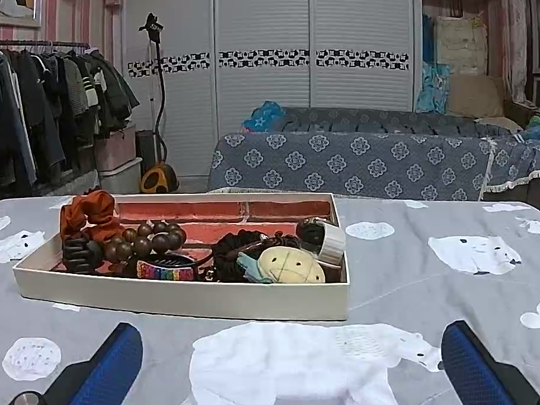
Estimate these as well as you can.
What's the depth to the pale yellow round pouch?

about 29.7 cm

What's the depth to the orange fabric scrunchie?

about 37.5 cm

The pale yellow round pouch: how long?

about 5.3 cm

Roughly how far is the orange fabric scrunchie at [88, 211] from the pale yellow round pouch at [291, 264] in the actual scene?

about 24.9 cm

